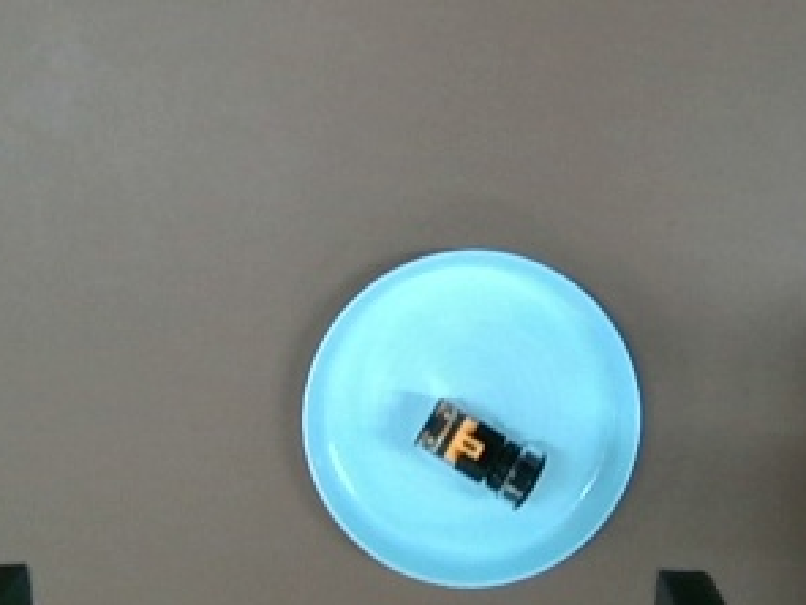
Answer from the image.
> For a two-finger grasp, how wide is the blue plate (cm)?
My estimate is 18.5 cm.
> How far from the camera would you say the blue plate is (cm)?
59.3 cm from the camera.
